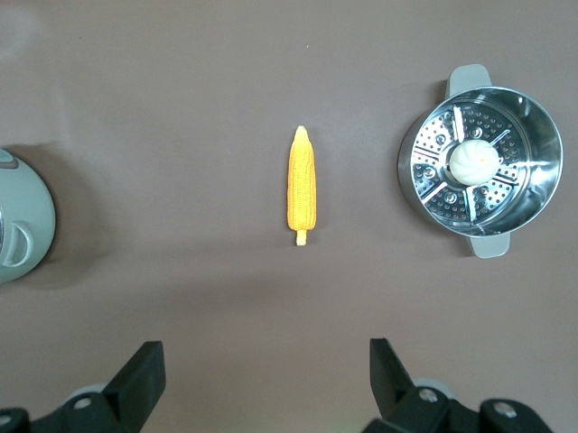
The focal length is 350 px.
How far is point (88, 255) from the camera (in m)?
0.658
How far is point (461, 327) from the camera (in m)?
0.646
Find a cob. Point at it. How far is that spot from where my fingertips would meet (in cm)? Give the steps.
Where the fingertips would meet: pixel (268, 345), depth ≈ 16.4 cm
Cob: pixel (302, 185), depth ≈ 58.5 cm
Ahead = object depth - fingertip depth = 58.5 - 16.4 = 42.1 cm
Right of the fingertips ≈ 2.9 cm
Down from the fingertips ≈ -11.4 cm
Distance = √(ahead² + right² + down²) = √(42.1² + 2.9² + (-11.4)²) = 43.7 cm
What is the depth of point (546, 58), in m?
0.587
